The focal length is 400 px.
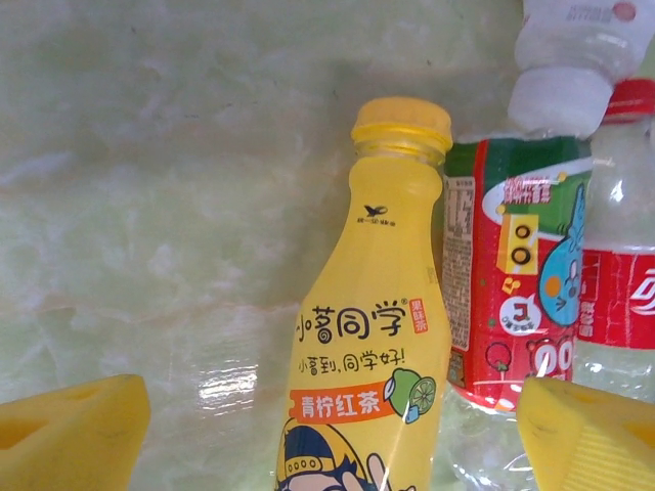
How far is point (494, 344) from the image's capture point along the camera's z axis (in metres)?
0.174

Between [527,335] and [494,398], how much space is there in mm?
33

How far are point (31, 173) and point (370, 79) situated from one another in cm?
15.5

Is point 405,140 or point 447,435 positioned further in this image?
point 447,435

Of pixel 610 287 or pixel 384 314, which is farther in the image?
pixel 610 287

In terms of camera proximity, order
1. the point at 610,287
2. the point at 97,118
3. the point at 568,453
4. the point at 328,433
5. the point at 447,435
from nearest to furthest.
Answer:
1. the point at 568,453
2. the point at 328,433
3. the point at 97,118
4. the point at 610,287
5. the point at 447,435

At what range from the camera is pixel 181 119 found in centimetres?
17.6

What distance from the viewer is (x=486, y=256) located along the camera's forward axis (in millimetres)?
171

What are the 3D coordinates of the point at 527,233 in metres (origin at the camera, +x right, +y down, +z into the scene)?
(0.081, -0.005, 0.162)

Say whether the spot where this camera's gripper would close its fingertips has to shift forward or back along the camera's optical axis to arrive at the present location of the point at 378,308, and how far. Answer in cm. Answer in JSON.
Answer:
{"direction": "forward", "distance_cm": 5.4}

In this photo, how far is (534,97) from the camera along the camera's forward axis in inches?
6.96

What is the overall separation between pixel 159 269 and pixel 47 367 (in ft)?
0.209

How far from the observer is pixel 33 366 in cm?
17.3

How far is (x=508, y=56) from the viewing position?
214 mm

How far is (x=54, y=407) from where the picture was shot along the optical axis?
73mm

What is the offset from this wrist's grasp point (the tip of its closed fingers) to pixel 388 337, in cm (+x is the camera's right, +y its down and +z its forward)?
(2.1, 0.3, 5.0)

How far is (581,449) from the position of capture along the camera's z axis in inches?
2.81

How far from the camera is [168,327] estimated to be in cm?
18.6

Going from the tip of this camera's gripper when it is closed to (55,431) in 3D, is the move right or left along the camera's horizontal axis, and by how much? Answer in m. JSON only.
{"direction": "left", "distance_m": 0.046}

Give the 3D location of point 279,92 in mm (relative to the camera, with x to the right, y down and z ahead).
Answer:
(-22, -71, 185)

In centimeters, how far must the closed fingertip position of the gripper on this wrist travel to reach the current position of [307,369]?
6.3

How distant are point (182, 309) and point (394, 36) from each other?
0.546 feet

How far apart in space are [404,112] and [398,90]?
1.79 inches

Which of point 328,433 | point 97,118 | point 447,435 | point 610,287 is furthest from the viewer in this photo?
point 447,435

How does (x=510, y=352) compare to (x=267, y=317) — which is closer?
(x=510, y=352)

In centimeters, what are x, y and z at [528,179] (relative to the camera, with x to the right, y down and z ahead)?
(8.0, -2.6, 15.9)

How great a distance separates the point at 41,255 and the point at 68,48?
86mm
